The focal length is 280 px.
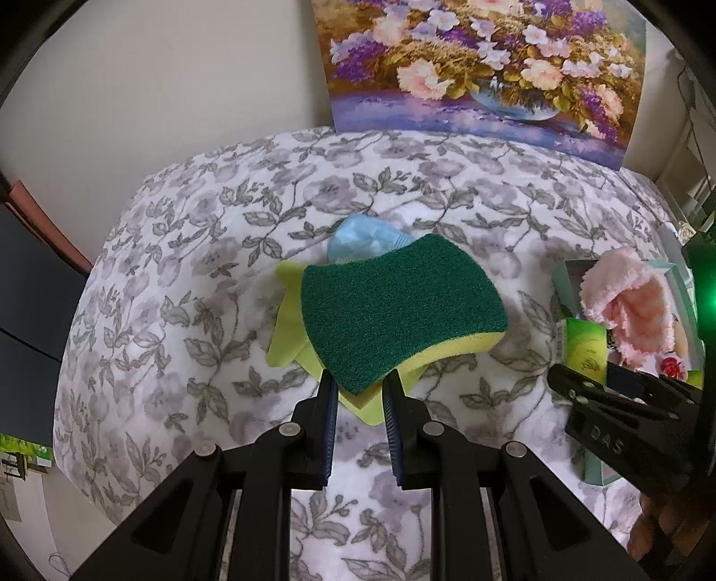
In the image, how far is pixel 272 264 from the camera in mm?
295

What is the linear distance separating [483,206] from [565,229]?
0.391 feet

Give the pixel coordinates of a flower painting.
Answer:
(483,67)

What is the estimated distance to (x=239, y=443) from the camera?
0.706 feet

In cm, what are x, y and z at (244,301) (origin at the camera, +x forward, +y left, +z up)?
(27.5, 12.0, 0.7)

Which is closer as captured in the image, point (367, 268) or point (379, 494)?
point (367, 268)

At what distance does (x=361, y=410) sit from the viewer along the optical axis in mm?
218

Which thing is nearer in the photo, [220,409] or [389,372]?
[389,372]

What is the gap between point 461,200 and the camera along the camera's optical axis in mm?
295

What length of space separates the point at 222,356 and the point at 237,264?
113mm

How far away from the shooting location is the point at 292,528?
0.18m

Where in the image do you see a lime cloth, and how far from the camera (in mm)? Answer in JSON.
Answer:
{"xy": [287, 322], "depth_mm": 254}

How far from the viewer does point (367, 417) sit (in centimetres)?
21.5

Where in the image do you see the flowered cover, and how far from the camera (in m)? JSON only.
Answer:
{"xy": [223, 224], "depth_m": 0.338}

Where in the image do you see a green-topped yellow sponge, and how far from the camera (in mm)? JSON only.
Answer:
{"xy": [397, 308], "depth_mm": 123}

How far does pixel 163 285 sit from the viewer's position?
0.31 meters

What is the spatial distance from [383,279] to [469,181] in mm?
278

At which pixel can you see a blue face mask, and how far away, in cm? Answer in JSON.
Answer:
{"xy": [359, 238], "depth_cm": 25.9}

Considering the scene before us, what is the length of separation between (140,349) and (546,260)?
505 millimetres

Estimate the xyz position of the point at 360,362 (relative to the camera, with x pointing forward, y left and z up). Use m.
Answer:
(0.111, -0.002, -0.023)

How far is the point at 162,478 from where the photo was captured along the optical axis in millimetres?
198

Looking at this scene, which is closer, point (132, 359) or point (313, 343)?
point (313, 343)
